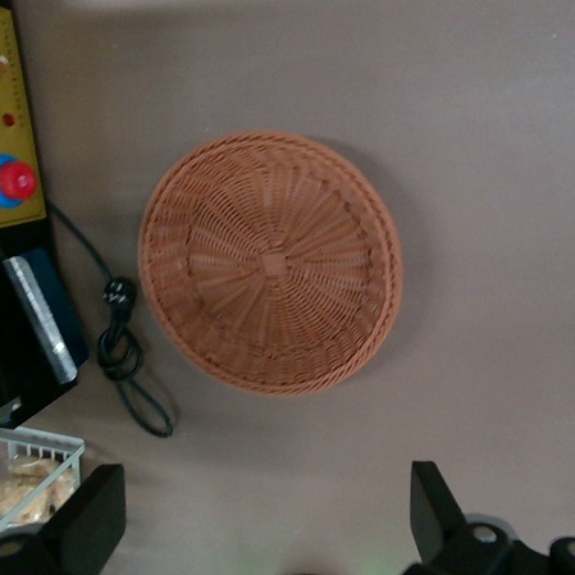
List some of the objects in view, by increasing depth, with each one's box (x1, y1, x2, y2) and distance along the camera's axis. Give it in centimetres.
- brown wicker basket: [140, 132, 402, 396]; 57.2 cm
- packaged bread: [9, 456, 76, 512]; 68.1 cm

